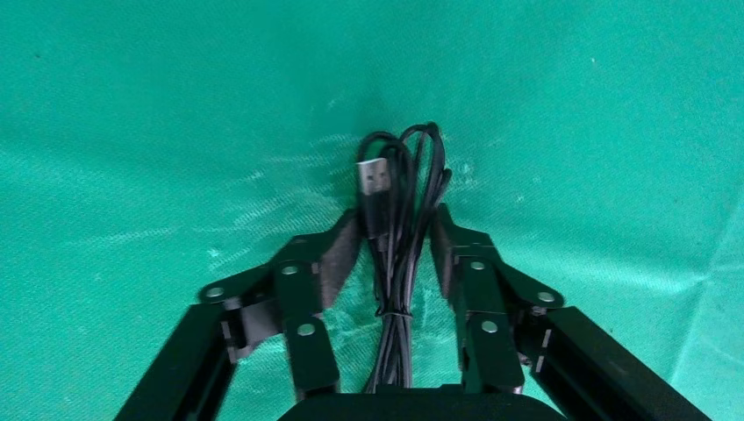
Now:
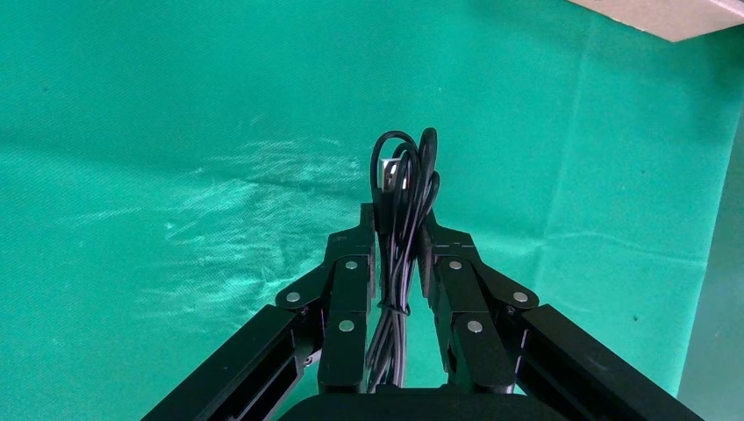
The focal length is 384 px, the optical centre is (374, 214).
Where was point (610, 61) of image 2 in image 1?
out of view
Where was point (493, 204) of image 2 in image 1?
[647, 225]
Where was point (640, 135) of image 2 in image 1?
out of view
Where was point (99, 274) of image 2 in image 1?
[124, 315]
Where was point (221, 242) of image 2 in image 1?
hidden
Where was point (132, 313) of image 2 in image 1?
hidden
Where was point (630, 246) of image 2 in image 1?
out of view
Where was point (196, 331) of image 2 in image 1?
[249, 389]
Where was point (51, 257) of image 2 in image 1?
[60, 292]
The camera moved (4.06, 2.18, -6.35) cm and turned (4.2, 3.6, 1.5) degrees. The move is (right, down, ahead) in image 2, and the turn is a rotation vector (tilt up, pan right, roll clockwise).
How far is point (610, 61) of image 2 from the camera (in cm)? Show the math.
Same point in image 1: out of view, so can't triangulate
Estimated depth ~ 25.9 cm
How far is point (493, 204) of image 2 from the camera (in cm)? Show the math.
Same point in image 1: (647, 225)
Lens distortion: small
Corrected for the turn = (647, 225) rotated by (-4.2, -3.6, -1.5) degrees = (614, 246)
Disparity in x = 614 - 493 = 121 px
Pixels from centre = 614 - 374 = 240 px
Depth = (focal length * move right - pixels from centre * move ahead) / disparity = (384 * 4.06 - 240 * (-6.35)) / 121 = (1559.04 - (-1524)) / 121 = 3083.04 / 121 = 25.5 cm
